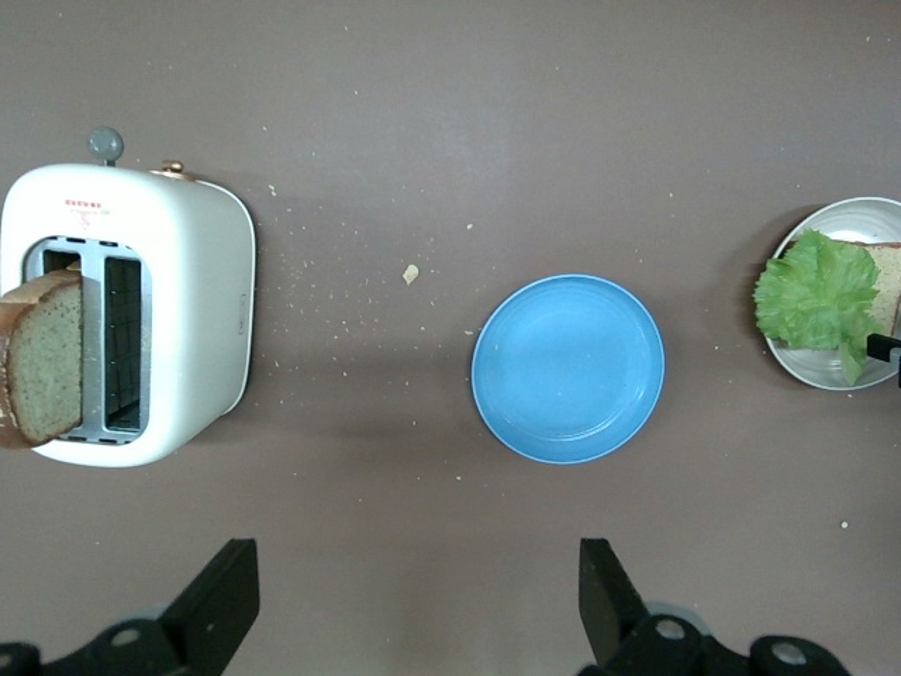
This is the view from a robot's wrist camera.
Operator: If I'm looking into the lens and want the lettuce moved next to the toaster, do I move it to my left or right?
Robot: right
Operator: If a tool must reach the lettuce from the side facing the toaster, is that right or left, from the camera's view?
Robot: left
